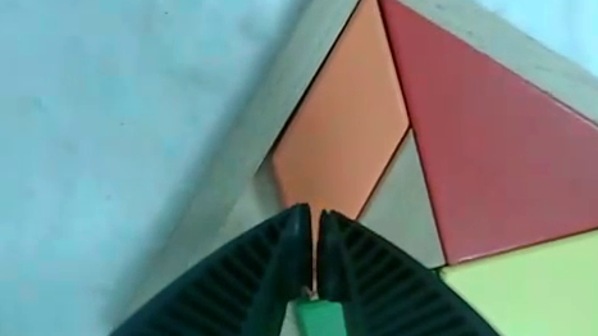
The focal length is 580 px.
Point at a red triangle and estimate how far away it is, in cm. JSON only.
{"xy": [523, 172], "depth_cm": 14.0}
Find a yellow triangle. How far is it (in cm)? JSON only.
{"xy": [565, 298], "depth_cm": 14.2}
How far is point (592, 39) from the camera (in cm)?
14.8
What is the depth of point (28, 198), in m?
0.14
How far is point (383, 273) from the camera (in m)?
0.10
